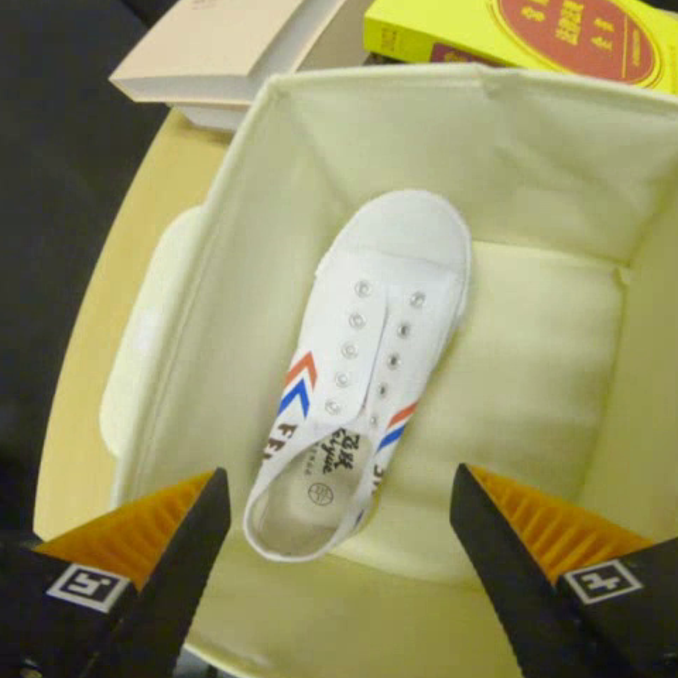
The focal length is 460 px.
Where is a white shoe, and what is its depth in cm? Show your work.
Location: (389, 286)
Opposite edges: (292, 358), (420, 396)
Span in pixels = √((420 - 292)² + (396 - 358)²) = 134 px
True span ≈ 7.1 cm
Distance from the camera = focal length × true span / span in pixels = 460 × 7.1 / 134 = 24.4 cm
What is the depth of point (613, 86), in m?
0.137
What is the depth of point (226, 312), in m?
0.199
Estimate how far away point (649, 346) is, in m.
0.191
